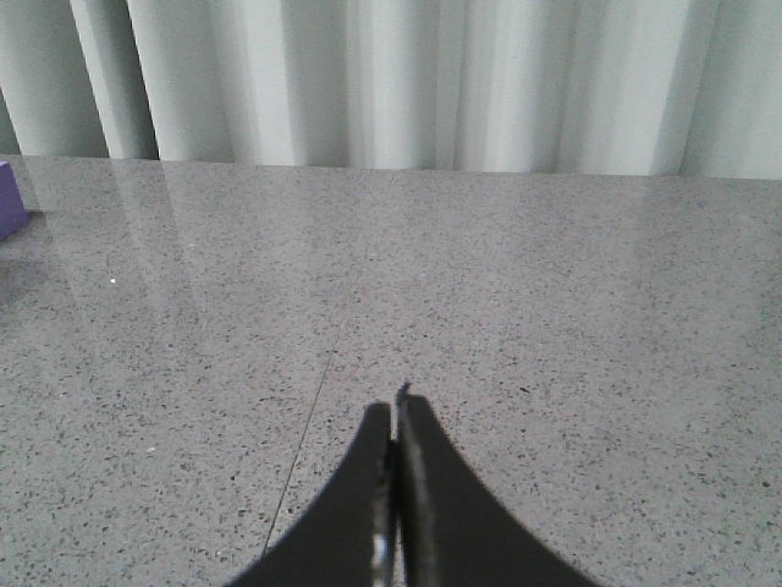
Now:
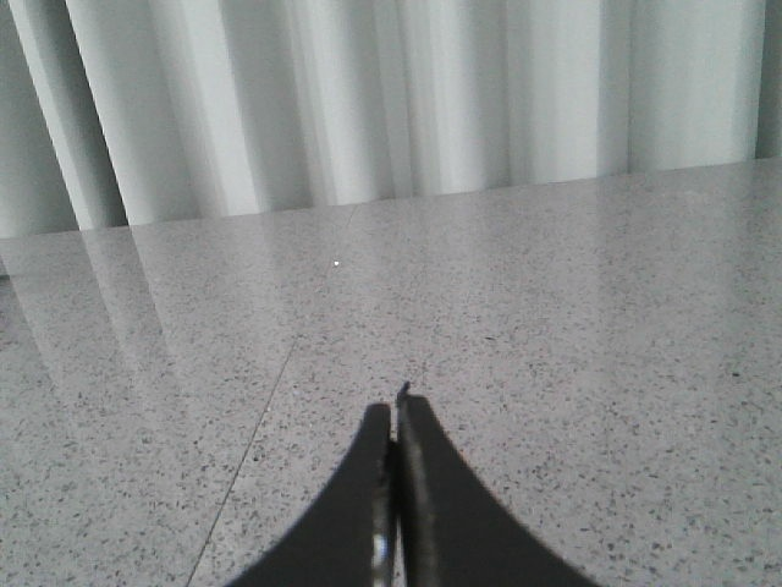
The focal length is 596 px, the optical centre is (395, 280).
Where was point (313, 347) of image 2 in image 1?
[348, 369]
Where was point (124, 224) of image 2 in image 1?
[155, 159]
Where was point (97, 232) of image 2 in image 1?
[127, 164]
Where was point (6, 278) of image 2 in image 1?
[39, 211]
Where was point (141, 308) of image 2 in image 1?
[176, 282]
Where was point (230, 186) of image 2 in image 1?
[267, 136]
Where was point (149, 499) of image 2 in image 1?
[191, 542]
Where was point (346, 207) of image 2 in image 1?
[384, 172]
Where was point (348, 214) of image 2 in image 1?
[386, 184]
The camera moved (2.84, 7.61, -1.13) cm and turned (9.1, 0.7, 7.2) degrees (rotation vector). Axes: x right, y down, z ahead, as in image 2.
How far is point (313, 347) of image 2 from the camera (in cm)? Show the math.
In image 1: (348, 369)
Lens distortion: small
With the camera's turn undone = (348, 369) rotated by (-9.1, -0.7, -7.2) degrees = (357, 475)
Disparity in y = 475 - 347 = 128 px
Pixels from centre = 475 - 280 = 195 px
Depth = (focal length * move down - pixels from centre * move ahead) / disparity = (596 * 7.61 - 195 * (-1.13)) / 128 = (4535.56 - (-220.35)) / 128 = 4755.91 / 128 = 37.2 cm
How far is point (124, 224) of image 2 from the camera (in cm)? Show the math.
In image 1: (155, 159)
Lens distortion: small
With the camera's turn undone = (155, 159) rotated by (-9.1, -0.7, -7.2) degrees = (143, 286)
Disparity in y = 286 - 224 = 62 px
Pixels from centre = 286 - 280 = 6 px
Depth = (focal length * move down - pixels from centre * move ahead) / disparity = (596 * 7.61 - 6 * (-1.13)) / 62 = (4535.56 - (-6.78)) / 62 = 4542.34 / 62 = 73.3 cm
